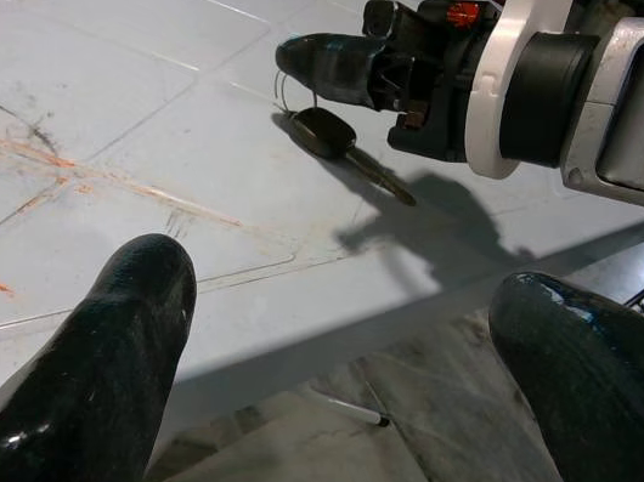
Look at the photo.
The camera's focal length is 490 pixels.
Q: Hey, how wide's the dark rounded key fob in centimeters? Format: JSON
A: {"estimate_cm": 3.3}
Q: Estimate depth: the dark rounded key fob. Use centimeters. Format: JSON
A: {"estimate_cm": 25.0}
